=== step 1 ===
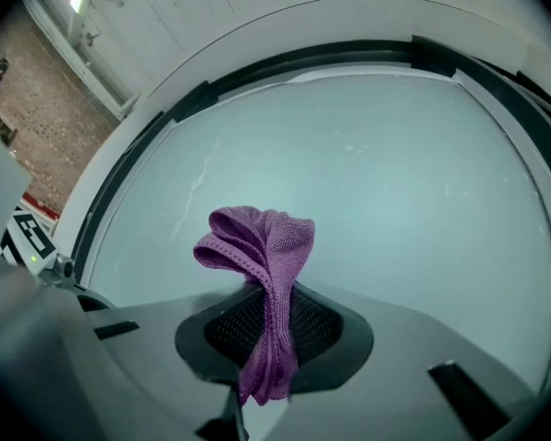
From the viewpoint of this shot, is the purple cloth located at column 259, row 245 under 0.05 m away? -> no
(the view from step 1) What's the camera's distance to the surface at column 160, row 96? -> about 1.183 m
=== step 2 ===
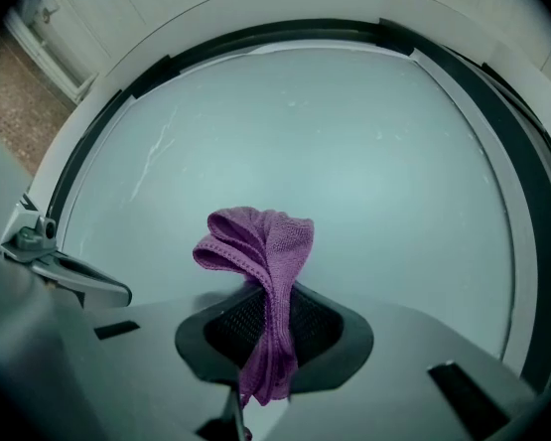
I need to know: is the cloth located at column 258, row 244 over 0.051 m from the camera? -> yes
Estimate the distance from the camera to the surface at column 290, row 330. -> about 0.092 m
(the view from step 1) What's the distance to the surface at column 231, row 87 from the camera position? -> about 0.965 m
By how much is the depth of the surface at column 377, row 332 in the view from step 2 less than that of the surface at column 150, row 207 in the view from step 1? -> 0.295 m
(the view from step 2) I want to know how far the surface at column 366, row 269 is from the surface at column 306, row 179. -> about 0.137 m
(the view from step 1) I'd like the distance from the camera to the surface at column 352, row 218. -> about 0.186 m
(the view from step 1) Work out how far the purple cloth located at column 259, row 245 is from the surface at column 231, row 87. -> about 1.461 m
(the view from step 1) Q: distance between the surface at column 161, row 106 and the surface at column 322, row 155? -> about 2.249 m
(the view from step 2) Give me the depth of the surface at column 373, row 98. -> about 0.221 m
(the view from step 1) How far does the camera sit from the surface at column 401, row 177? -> about 0.178 m
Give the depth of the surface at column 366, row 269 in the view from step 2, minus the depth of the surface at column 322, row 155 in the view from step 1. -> -0.096 m
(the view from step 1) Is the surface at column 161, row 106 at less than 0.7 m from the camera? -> no
